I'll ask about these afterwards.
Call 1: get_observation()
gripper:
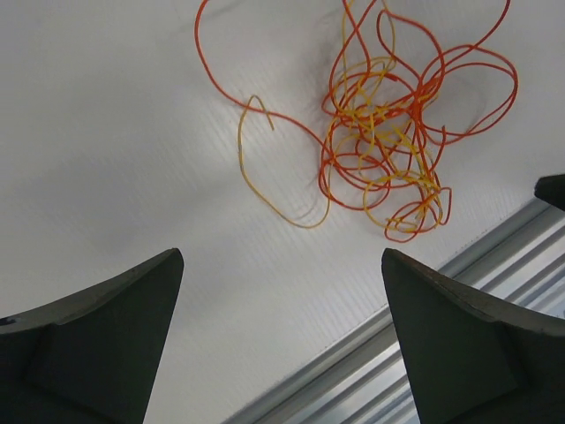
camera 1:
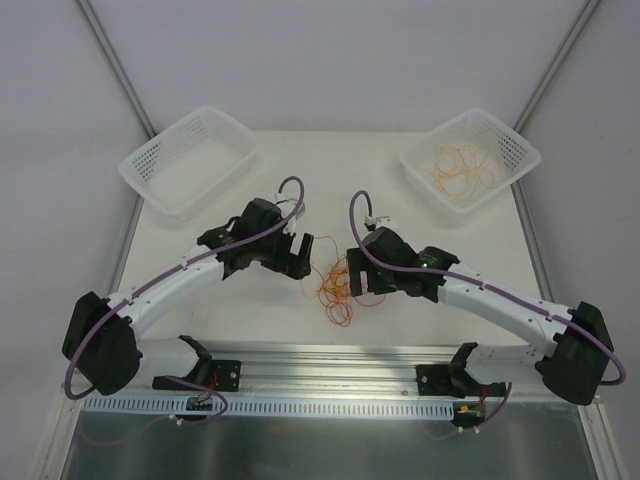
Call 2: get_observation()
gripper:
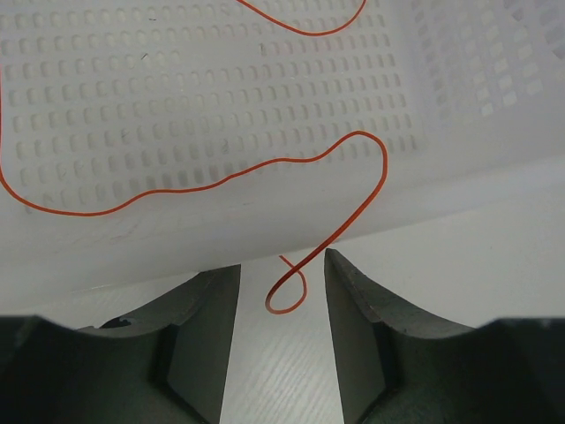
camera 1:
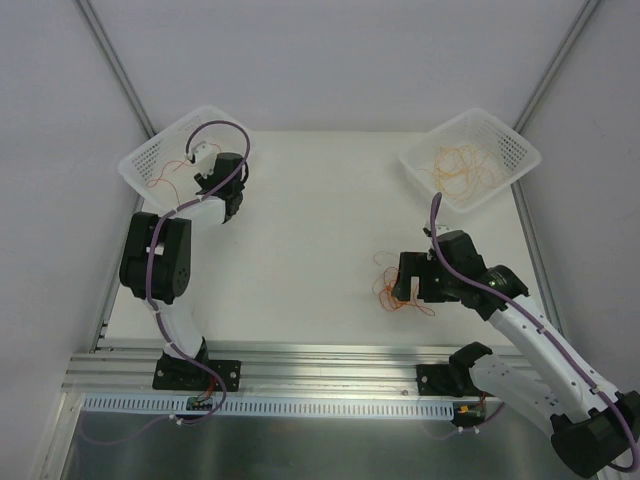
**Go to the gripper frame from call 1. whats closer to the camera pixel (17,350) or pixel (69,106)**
Pixel (17,350).

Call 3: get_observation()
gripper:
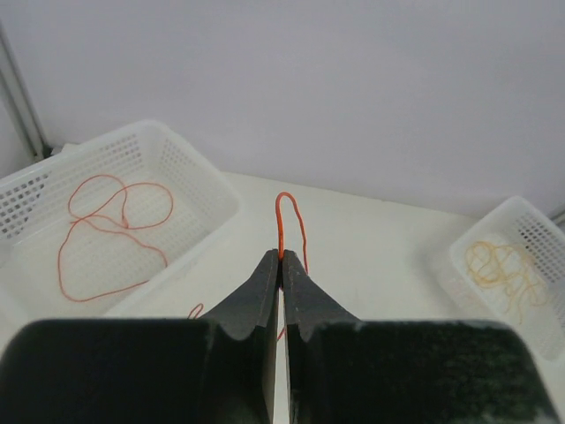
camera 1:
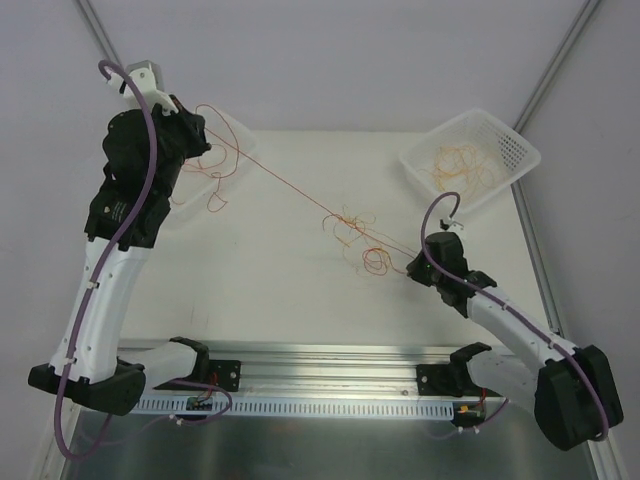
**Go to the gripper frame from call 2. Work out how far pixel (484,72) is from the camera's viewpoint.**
21.0 centimeters.

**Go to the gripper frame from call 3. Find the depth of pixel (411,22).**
48.5 centimeters.

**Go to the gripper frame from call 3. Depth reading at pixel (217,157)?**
71.5 centimeters.

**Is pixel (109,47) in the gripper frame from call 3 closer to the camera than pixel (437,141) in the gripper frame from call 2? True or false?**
False.

